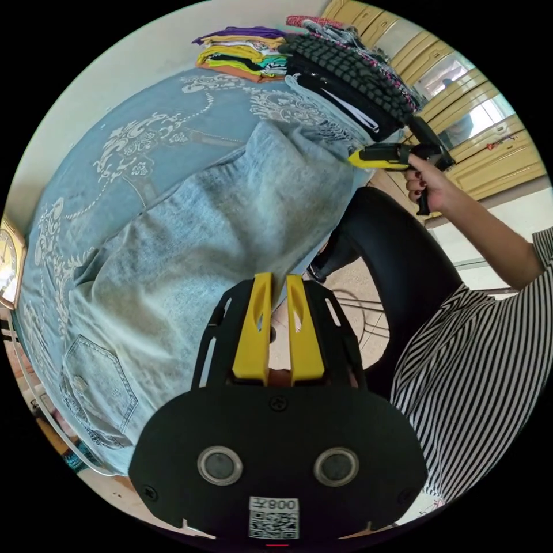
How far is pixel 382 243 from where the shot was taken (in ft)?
0.973

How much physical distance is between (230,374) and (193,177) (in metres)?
0.330

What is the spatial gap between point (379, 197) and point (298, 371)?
1.331 ft

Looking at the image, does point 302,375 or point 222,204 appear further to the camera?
point 222,204

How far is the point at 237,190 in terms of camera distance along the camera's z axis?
0.857 ft

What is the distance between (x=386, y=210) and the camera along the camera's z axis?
11.51 inches

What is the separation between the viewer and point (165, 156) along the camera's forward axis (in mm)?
244

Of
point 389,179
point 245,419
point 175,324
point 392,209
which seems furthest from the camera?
point 389,179

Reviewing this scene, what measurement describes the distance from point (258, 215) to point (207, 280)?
0.139 m

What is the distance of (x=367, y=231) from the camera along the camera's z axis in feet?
1.044

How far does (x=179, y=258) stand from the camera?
0.233 m

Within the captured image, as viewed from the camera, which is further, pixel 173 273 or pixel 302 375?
pixel 173 273

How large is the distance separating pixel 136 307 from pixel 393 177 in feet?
6.531

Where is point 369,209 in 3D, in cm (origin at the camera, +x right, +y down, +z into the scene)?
(20.3, -16.2, 31.2)

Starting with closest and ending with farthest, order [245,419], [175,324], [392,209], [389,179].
[245,419]
[175,324]
[392,209]
[389,179]

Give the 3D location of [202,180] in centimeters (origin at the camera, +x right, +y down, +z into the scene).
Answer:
(-14.5, -19.1, 25.0)

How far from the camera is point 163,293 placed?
0.221m

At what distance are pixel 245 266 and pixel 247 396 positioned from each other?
219 mm

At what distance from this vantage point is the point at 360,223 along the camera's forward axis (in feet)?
1.079

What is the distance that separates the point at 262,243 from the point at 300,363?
0.222m

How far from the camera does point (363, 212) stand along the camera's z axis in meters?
0.321

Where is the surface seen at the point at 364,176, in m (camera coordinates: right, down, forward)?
(0.232, -0.285, 0.349)
